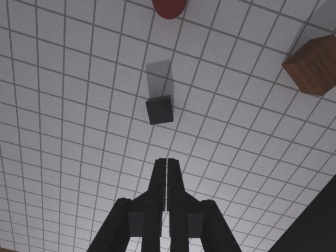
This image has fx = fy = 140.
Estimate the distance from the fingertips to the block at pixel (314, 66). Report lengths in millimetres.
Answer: roughly 256 millimetres
